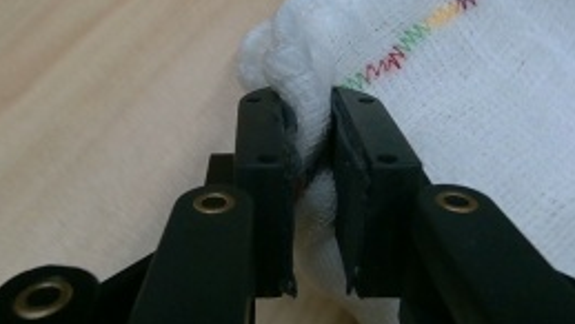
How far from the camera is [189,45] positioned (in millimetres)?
140

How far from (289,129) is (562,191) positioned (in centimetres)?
6.1

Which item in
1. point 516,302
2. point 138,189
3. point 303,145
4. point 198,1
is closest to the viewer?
point 516,302

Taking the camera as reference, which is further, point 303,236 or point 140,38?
point 140,38

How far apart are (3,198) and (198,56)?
0.065m

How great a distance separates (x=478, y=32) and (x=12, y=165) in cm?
12.7

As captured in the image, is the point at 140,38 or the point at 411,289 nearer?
the point at 411,289

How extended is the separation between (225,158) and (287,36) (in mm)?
31

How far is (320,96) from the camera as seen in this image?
0.102 meters

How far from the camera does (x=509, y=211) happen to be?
0.105 m

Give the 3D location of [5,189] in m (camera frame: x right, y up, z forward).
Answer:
(-0.074, -0.007, 0.124)

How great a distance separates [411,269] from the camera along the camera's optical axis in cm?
8.0

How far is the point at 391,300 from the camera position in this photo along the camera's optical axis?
0.094 metres

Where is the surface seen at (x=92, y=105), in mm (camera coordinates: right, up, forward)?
(-55, 16, 133)

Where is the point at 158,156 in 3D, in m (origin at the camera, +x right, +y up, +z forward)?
(-0.034, 0.002, 0.127)

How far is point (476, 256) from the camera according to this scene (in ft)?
0.205

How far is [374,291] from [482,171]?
0.041 metres

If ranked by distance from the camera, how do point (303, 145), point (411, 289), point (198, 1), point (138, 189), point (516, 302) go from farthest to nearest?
point (198, 1)
point (138, 189)
point (303, 145)
point (411, 289)
point (516, 302)

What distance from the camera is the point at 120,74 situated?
13.6cm

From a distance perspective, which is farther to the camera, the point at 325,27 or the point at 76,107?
the point at 76,107

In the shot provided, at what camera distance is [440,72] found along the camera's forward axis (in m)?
0.117

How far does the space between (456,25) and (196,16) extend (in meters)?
0.074

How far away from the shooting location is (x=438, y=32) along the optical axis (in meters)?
0.121
